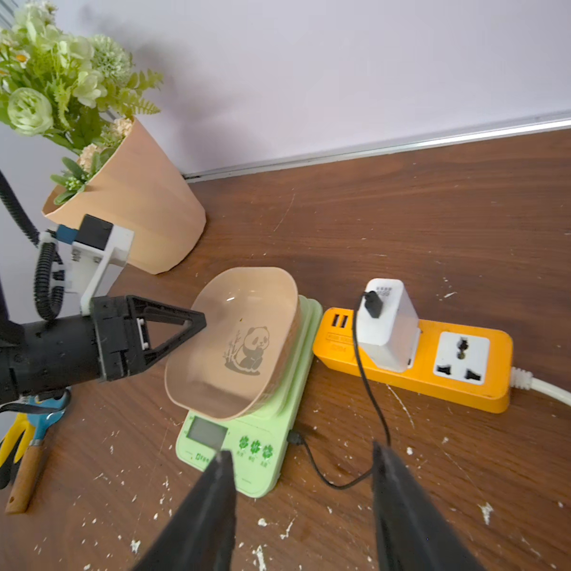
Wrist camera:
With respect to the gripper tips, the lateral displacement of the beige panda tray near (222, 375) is 0.078 metres to the left.
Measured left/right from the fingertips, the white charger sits 0.065 metres to the right.
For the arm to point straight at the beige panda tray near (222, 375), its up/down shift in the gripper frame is 0.143 metres down.
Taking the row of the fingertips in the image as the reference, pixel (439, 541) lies below it.
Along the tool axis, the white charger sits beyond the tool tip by 0.121 metres.
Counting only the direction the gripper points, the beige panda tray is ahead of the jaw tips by 0.203 metres.
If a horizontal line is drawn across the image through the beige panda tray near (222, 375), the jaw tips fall below it.
